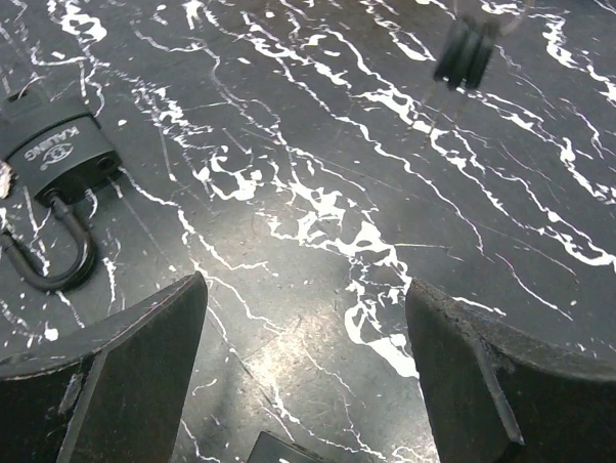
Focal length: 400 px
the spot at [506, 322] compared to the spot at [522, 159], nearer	the spot at [506, 322]
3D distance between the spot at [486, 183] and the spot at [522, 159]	3.7 cm
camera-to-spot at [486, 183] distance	26.6 cm
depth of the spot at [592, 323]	22.5 cm
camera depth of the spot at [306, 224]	24.5 cm
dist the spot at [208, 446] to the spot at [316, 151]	18.5 cm
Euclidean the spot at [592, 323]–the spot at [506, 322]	5.1 cm
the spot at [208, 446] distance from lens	18.8 cm
